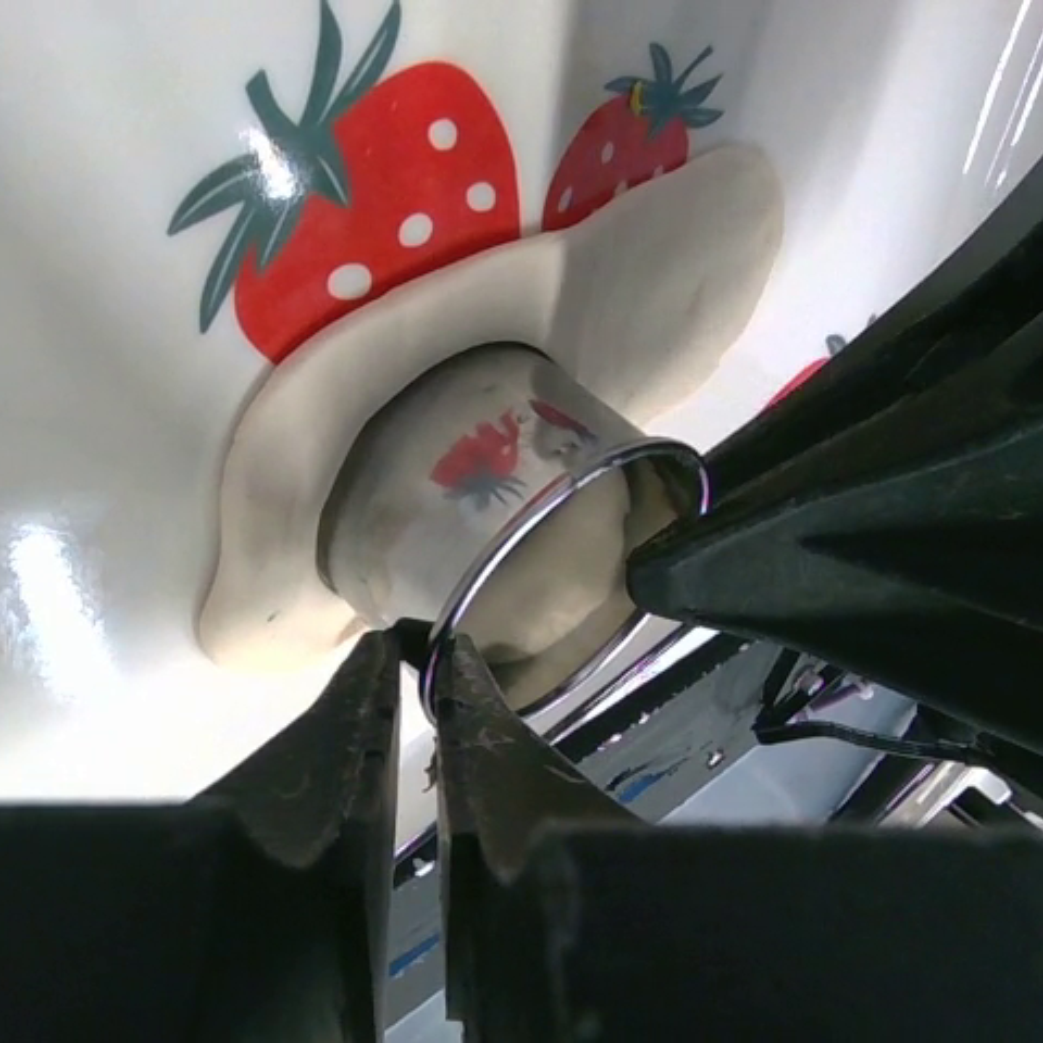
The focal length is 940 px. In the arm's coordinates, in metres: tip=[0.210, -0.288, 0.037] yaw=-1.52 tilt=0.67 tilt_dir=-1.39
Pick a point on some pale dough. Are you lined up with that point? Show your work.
Pale dough: pixel (629, 292)
Spot straight below the gripper: (356, 589)
Error right in the picture ≈ 0.064 m
Error up in the picture ≈ 0.031 m
Picture right, in the arm's axes = (cos(yaw), sin(yaw)) = (cos(-1.52), sin(-1.52)) = (0.051, -0.999)
Picture up, in the arm's axes = (-sin(yaw), cos(yaw)) = (0.999, 0.051)
Move = error right * picture right + error up * picture up = 0.064 * (0.051, -0.999) + 0.031 * (0.999, 0.051) = (0.034, -0.062) m
Target = tip + move = (0.210, -0.288) + (0.034, -0.062) = (0.244, -0.350) m
Length of the move = sqrt(0.034^2 + (-0.062)^2) = 0.071 m
Lined up (within 0.02 m)? 0.071 >= 0.02, so no
